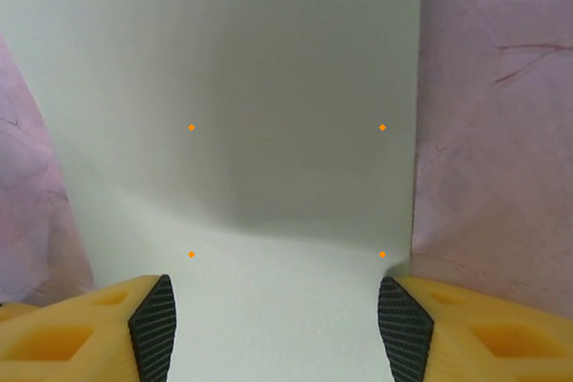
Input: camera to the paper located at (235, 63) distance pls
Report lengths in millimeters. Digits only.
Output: 85
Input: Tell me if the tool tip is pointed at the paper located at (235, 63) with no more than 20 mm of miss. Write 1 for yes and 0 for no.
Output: 0
